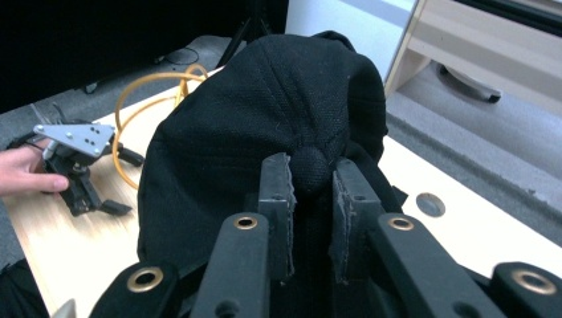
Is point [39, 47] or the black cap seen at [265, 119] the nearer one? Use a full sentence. Of the two, point [39, 47] and the black cap seen at [265, 119], the one nearest the camera is the black cap seen at [265, 119].
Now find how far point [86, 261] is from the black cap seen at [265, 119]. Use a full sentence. The vector from the black cap seen at [265, 119] to point [86, 261] has a length of 40.9 centimetres.
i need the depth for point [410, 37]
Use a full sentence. Along the camera's viewing axis, point [410, 37] is 137.7 centimetres out.
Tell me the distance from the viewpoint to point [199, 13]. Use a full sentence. Relative to the camera, point [199, 13] sits at a depth of 169.8 centimetres.
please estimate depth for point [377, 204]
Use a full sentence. From the lens, point [377, 204] is about 7.6 centimetres away.
